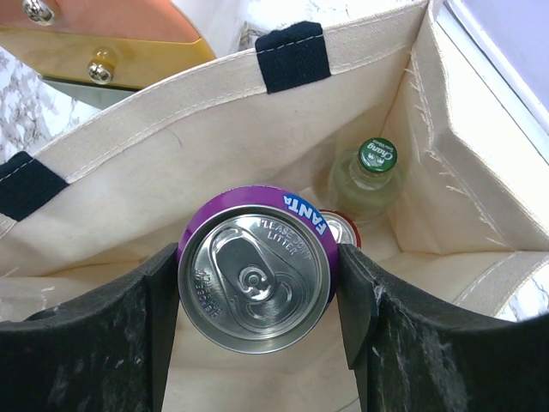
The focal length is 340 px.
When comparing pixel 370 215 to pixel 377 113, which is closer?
pixel 377 113

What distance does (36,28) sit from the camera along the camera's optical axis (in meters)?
0.283

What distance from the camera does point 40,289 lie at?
0.661 feet

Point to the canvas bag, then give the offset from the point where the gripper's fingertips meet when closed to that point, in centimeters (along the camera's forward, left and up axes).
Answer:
[163, 150], offset (7.5, 6.8, 5.6)

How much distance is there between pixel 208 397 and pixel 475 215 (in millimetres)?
192

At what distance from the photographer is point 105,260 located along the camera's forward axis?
27.7 cm

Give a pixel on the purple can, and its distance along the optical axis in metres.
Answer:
(255, 276), 0.120 metres

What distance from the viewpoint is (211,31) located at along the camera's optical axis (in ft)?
0.928

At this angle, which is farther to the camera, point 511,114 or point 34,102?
point 34,102

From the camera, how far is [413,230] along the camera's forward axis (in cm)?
31.4

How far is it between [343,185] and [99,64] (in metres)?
0.250

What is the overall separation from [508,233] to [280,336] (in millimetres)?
115

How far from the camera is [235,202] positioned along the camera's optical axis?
120 millimetres

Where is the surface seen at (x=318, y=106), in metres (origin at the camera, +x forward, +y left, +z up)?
(0.218, -0.027, 0.065)

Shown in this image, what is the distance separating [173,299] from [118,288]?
33mm

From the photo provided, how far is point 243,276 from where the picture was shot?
0.393ft

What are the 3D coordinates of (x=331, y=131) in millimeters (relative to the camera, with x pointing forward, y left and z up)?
(247, -40, 55)

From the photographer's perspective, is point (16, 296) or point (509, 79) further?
point (509, 79)

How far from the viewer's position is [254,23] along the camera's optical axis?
1.532ft
